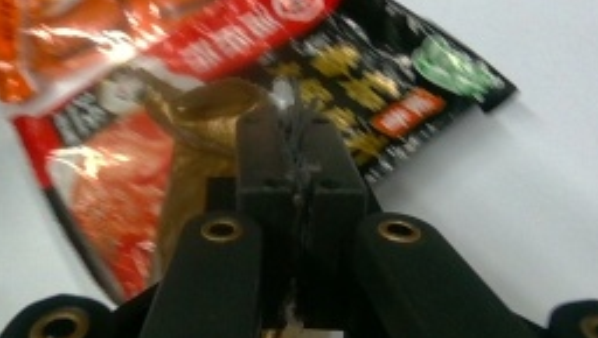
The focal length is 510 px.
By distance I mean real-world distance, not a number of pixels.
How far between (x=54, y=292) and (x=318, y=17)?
0.20 m

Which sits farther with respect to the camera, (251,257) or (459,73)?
(459,73)

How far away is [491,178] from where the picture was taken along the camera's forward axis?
251mm

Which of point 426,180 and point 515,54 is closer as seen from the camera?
point 426,180

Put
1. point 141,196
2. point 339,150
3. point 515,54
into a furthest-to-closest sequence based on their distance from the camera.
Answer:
point 515,54 → point 141,196 → point 339,150

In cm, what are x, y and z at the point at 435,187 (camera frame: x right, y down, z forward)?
(6.3, 0.8, 25.1)

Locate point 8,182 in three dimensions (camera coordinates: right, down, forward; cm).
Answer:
(-16.8, 0.9, 27.6)

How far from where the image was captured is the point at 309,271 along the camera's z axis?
3.25 inches

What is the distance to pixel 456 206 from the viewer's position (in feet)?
0.81

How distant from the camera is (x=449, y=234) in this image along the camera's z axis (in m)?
0.24

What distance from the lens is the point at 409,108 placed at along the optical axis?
0.25m

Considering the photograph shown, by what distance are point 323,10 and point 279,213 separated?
22.7 centimetres

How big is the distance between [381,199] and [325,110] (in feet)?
0.17

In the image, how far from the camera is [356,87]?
259mm

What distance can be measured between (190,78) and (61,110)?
0.232ft

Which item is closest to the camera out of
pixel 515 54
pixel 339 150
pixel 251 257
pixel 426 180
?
pixel 251 257

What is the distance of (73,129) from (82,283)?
0.08 m

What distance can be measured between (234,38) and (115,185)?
0.347 ft

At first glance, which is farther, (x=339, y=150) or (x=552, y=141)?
(x=552, y=141)

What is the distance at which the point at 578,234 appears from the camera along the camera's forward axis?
0.23 m

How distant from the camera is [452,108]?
240 mm

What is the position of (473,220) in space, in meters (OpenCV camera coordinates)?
(0.077, 0.022, 0.242)

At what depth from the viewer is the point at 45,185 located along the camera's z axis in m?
0.24
